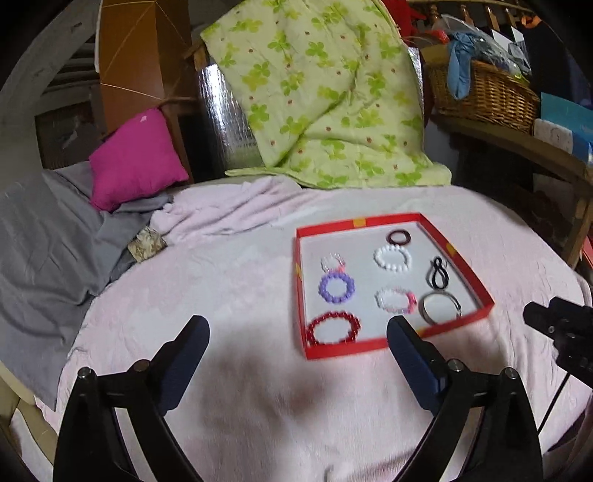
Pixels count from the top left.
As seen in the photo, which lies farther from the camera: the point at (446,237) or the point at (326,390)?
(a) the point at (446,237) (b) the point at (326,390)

a

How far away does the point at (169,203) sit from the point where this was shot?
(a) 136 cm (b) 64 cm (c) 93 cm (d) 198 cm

b

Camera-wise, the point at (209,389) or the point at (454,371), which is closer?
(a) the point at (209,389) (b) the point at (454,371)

b

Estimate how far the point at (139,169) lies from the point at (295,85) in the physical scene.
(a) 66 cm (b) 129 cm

a

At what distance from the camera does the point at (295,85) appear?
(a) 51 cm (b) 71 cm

b

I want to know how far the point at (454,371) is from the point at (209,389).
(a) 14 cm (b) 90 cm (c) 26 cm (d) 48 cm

c

